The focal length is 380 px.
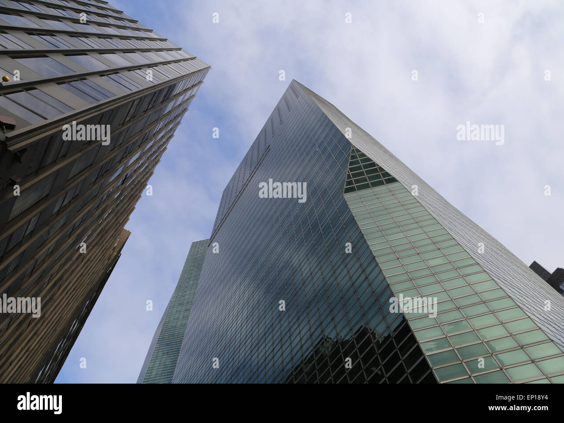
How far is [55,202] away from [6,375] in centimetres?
2855

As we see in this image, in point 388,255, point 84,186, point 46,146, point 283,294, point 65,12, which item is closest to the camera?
point 46,146

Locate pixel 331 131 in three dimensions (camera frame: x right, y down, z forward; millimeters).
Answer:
(9582, -15239, 73106)

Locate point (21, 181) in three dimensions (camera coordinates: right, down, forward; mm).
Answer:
(-8972, -1025, 13192)

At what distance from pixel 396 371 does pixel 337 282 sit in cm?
1599

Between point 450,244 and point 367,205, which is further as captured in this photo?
point 367,205

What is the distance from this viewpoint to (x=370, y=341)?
31404 mm

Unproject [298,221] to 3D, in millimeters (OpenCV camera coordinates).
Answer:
(2886, 1821, 66744)

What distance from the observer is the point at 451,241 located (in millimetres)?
37557

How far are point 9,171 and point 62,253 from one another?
18.0 metres

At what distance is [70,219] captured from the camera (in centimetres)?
2334

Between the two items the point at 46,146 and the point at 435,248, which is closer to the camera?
the point at 46,146

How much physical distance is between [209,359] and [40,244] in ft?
216

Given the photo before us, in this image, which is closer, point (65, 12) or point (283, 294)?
point (65, 12)

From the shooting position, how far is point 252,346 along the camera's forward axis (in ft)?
193

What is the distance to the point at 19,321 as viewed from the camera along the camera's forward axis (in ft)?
89.4

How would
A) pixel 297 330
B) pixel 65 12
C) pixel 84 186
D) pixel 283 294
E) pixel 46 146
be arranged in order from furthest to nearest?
pixel 283 294 → pixel 297 330 → pixel 65 12 → pixel 84 186 → pixel 46 146

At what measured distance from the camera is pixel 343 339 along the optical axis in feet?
118

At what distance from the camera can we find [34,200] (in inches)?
613

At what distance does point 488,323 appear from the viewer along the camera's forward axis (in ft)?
88.5

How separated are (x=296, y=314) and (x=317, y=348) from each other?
10204 millimetres

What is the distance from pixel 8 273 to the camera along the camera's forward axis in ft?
56.6

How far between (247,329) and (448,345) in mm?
45281
